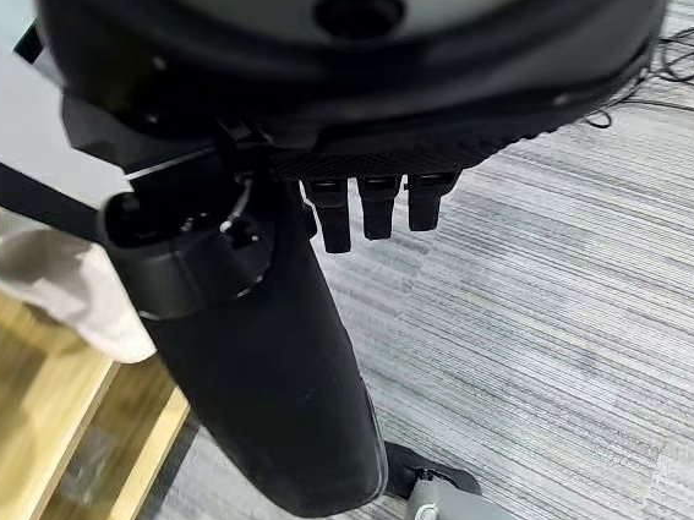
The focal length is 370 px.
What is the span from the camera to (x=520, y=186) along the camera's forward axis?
2.080 ft

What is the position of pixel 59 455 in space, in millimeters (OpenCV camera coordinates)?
(-276, 188, 344)

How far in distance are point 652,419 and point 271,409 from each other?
0.638m

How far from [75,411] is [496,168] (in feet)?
2.221

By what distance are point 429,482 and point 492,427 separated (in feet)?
0.438

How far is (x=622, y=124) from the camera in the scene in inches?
25.06

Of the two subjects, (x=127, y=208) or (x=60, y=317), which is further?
(x=60, y=317)

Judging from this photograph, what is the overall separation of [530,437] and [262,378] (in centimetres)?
57.8

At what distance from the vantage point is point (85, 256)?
365 millimetres

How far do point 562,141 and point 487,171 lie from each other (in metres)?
0.133

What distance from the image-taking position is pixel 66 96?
2.32 inches

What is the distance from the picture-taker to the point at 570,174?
0.627 meters

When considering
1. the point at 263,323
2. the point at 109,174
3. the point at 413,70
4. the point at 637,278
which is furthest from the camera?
the point at 637,278

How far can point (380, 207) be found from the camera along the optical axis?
13.9cm

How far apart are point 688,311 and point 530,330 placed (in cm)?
21.4

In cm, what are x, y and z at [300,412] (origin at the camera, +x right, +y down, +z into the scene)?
(-1.0, 3.4, 8.2)

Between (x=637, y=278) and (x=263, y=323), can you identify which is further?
(x=637, y=278)

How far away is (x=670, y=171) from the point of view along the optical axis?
60.0cm

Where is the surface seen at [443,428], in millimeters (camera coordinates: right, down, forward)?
(142, 249, 550)

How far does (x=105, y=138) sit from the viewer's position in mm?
60

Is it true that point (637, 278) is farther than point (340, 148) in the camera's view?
Yes

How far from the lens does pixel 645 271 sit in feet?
1.853

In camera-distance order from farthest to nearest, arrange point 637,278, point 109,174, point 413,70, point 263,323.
point 637,278, point 109,174, point 263,323, point 413,70
